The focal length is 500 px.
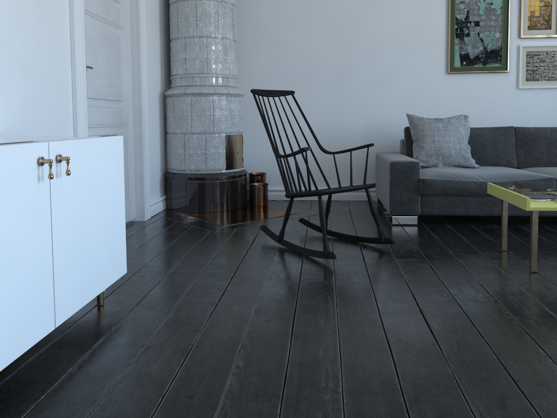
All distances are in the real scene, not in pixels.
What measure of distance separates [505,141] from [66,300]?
3.81m

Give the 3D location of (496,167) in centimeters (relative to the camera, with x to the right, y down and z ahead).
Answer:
(177, -33, 405)

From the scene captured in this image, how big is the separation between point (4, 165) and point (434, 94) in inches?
161

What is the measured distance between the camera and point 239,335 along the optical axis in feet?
6.34

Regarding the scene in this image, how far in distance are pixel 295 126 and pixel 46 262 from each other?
3.48 metres

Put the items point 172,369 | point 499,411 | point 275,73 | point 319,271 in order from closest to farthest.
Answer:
point 499,411, point 172,369, point 319,271, point 275,73

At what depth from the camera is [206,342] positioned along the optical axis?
6.15 feet

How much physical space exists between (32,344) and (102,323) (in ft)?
1.57

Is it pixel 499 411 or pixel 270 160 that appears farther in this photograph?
pixel 270 160

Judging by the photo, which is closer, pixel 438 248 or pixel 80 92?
pixel 80 92

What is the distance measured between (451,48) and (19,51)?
372 cm

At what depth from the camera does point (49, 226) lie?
1633 mm

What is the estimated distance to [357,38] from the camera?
464 centimetres

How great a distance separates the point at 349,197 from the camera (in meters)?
4.90

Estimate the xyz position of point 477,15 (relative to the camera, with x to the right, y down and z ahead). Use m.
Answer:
(1.86, -1.80, 4.51)

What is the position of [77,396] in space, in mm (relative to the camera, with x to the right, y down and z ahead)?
(-583, 539, 1531)

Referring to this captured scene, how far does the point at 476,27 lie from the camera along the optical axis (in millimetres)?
4530

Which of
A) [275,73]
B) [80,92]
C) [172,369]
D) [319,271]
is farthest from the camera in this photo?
[275,73]

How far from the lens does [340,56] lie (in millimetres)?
4686

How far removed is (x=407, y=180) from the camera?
370 cm

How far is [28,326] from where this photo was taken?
60.9 inches

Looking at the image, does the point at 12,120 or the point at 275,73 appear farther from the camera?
the point at 275,73

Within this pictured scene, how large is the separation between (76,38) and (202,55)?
60.4 inches
